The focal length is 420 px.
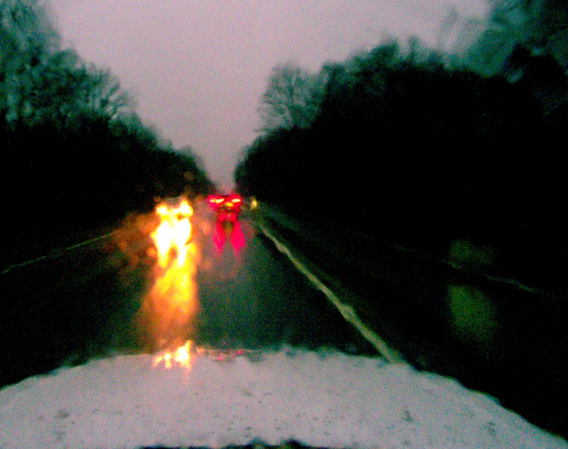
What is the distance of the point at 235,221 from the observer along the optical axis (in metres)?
25.6

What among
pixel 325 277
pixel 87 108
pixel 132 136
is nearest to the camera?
pixel 325 277

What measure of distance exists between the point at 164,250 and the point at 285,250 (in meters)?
3.30

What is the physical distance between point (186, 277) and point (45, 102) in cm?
2086

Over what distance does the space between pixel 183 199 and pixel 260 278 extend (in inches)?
838

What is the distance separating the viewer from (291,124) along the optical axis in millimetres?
47819

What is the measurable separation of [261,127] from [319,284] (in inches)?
1682

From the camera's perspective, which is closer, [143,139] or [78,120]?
[78,120]

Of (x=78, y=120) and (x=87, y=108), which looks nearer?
(x=78, y=120)

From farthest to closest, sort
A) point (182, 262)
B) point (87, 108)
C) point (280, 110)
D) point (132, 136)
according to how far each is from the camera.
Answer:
point (280, 110) > point (132, 136) > point (87, 108) > point (182, 262)

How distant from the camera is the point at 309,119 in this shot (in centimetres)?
3770

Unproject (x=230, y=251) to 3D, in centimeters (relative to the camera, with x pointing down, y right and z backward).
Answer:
(161, -328, -2551)

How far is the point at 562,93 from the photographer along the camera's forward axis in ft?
42.6

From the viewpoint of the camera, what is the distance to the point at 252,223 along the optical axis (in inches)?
1003

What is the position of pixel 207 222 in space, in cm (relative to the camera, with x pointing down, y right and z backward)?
(-10, -463, -2512)

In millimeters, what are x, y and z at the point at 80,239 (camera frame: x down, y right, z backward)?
(639, -7996, -15724)

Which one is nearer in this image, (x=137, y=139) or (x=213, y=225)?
(x=213, y=225)

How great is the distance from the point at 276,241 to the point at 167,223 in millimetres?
16159

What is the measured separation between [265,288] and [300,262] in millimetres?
2516

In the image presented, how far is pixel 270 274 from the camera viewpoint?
7.89 m

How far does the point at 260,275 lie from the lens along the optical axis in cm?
786

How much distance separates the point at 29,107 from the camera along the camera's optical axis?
2709 centimetres

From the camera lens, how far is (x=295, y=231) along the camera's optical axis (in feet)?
56.7
